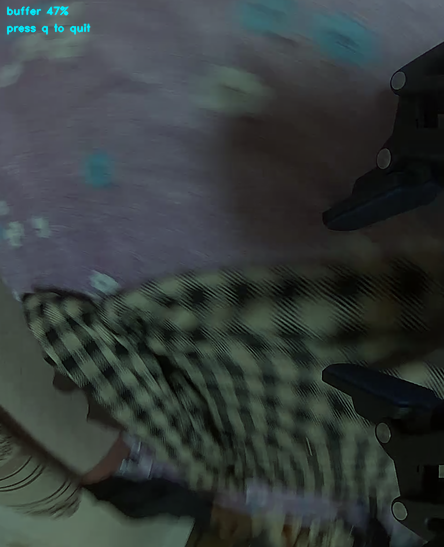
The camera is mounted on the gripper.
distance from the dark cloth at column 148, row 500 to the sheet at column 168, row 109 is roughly 877 millimetres
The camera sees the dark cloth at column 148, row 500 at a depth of 593 millimetres.
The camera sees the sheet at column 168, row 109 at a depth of 117 millimetres.
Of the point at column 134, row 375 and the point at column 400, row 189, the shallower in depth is the point at column 400, row 189.
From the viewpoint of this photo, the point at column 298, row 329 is 162 millimetres away.
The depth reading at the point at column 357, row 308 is 137 millimetres.
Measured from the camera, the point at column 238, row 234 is 145 millimetres away.
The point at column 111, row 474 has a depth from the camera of 529 millimetres.
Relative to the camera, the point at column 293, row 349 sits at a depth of 173 millimetres.
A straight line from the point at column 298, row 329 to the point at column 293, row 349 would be 19 millimetres long.
